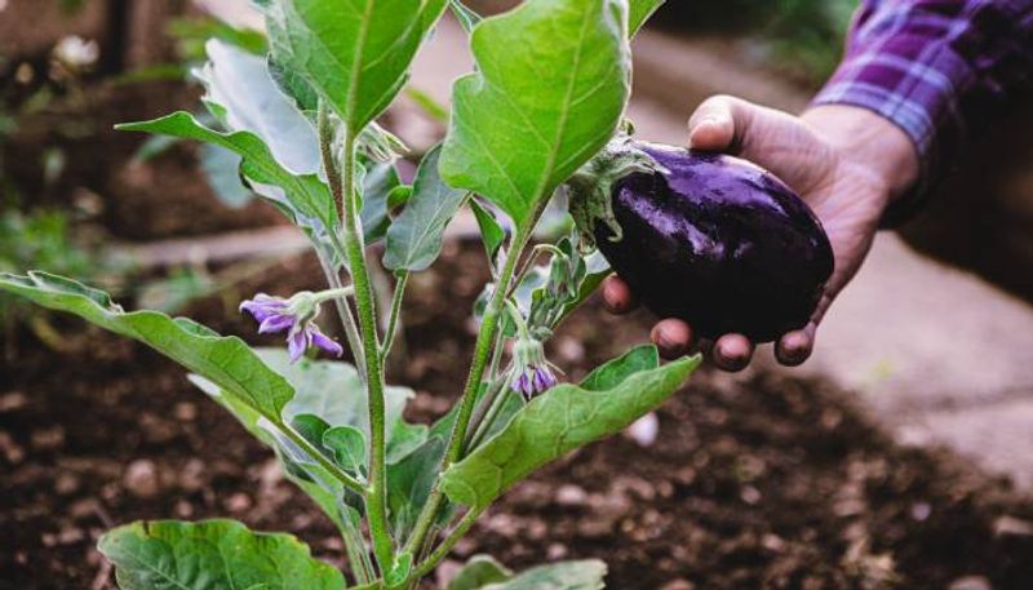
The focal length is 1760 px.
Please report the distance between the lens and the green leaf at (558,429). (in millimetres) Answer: Around 902mm.
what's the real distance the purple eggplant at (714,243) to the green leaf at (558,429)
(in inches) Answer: It comes to 6.3in.
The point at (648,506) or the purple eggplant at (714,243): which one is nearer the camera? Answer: Closer: the purple eggplant at (714,243)
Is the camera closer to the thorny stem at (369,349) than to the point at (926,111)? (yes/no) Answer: Yes.
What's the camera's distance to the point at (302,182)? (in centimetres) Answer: The point at (302,182) sits about 93.1cm away.
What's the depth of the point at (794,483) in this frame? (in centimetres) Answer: About 146.7cm from the camera.
